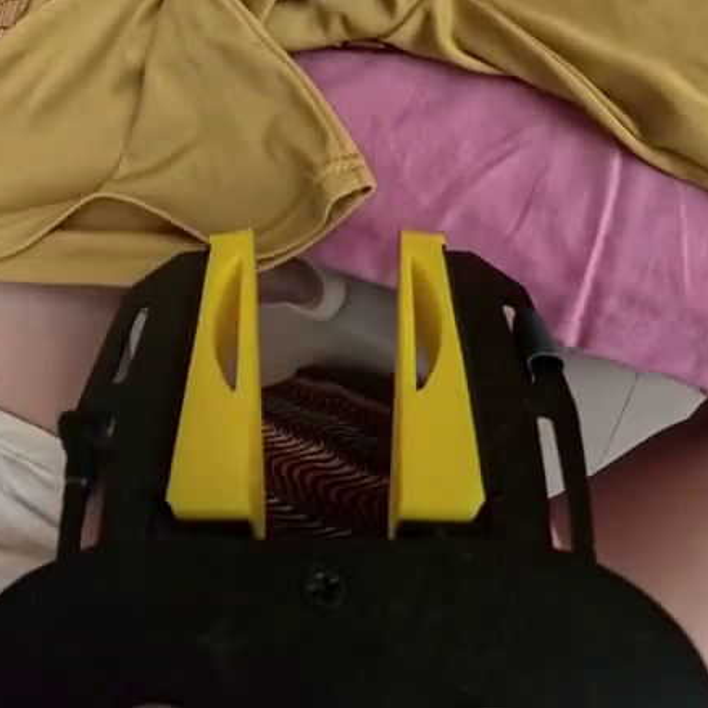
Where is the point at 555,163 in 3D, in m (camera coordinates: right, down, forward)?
(0.076, -0.066, 0.147)

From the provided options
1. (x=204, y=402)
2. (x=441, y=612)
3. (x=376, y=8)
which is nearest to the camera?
(x=441, y=612)

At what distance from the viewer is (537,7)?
0.13 m

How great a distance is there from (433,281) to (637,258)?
3.95 inches

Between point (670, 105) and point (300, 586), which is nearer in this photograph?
point (300, 586)

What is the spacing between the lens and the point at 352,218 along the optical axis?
20.3 cm

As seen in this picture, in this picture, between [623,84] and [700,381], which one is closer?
[623,84]

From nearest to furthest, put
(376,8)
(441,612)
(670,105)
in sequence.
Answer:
(441,612), (670,105), (376,8)

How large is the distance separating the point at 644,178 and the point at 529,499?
130 mm

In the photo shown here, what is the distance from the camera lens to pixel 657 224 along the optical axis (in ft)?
0.45

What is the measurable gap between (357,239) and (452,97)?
7.8cm

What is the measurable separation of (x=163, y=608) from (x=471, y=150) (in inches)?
6.67

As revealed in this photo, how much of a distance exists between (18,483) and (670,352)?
0.37m

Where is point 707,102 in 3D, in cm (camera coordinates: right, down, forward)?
(12.2, -7.4, 10.9)

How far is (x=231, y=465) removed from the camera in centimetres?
7.0

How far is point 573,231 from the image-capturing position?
15.2 cm

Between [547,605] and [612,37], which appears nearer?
[547,605]

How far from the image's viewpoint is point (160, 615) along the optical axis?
0.05m

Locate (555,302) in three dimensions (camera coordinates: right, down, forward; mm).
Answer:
(81, -17, 172)

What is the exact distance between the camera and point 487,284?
9.7 centimetres

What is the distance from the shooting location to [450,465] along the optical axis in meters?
0.07

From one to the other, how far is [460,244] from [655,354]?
0.10 meters

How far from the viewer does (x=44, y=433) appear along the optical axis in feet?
0.90
